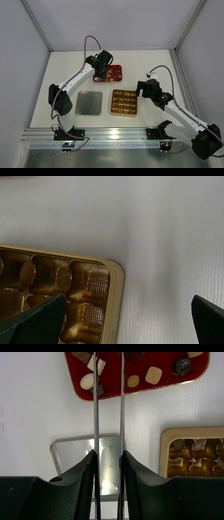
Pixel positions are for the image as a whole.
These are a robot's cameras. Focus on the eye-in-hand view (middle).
I need to know whether the gold tin at <112, 328> is less than 0.06 m from the hand's fingertips.
(A) Yes
(B) No
Answer:
(B)
